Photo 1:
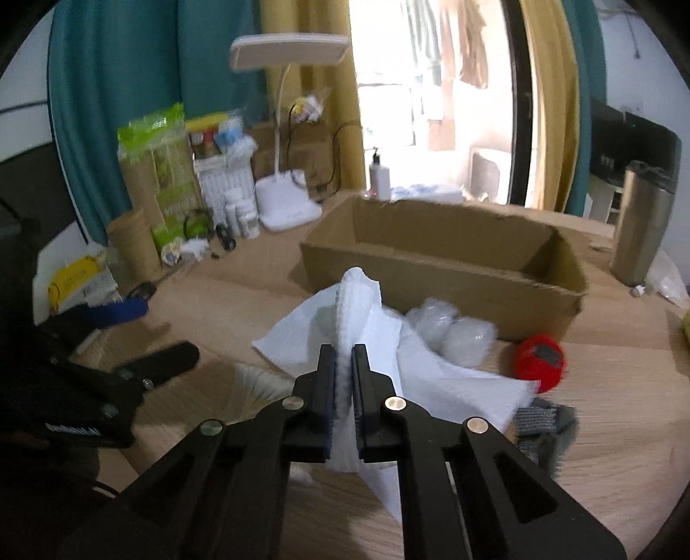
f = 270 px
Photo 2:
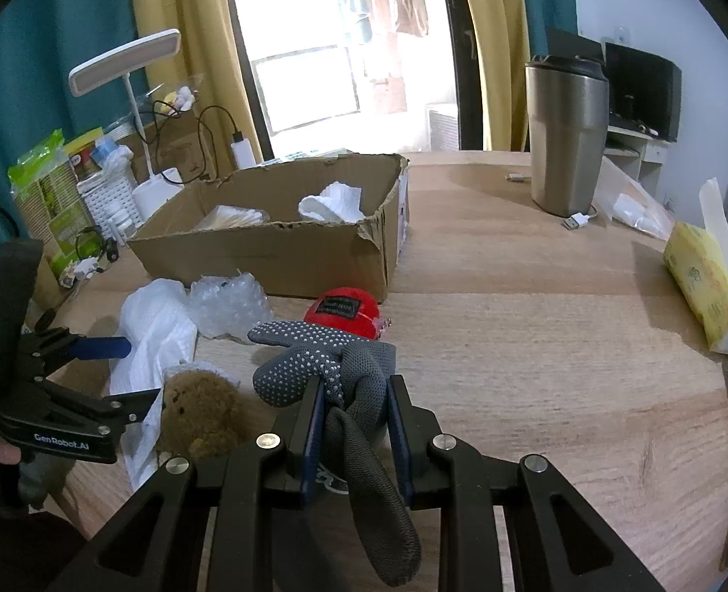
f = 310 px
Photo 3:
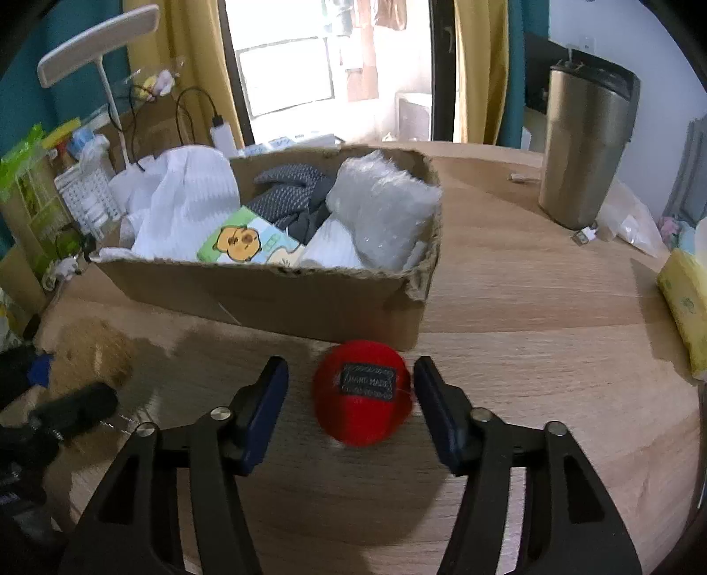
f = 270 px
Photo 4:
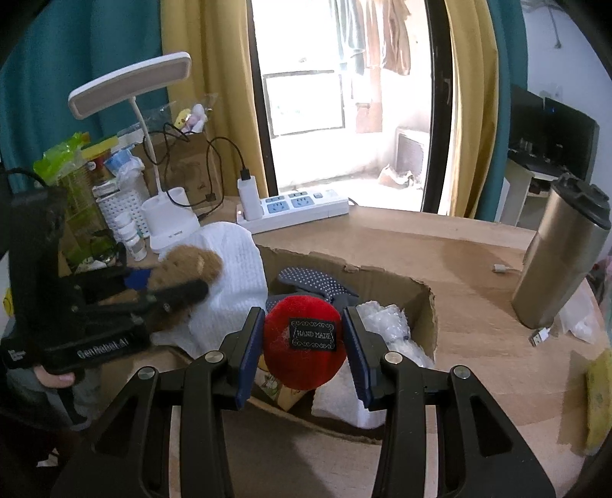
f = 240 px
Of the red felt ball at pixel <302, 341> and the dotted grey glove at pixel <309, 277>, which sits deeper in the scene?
The dotted grey glove
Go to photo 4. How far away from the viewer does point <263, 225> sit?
14.6 inches
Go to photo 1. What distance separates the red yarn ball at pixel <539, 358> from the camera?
5.9 inches
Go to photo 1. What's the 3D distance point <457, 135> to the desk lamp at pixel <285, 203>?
93.3 inches
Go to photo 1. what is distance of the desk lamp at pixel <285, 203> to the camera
17.7 inches
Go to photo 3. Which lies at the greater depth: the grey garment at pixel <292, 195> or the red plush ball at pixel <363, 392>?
The grey garment
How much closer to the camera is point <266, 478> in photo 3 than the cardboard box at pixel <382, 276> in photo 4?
3.1 inches
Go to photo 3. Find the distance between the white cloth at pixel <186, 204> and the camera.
7.0 inches
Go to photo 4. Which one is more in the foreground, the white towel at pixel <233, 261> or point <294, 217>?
The white towel at pixel <233, 261>
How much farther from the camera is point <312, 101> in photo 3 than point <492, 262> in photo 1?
63.4 inches
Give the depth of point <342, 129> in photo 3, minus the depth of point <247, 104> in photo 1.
63.5 inches
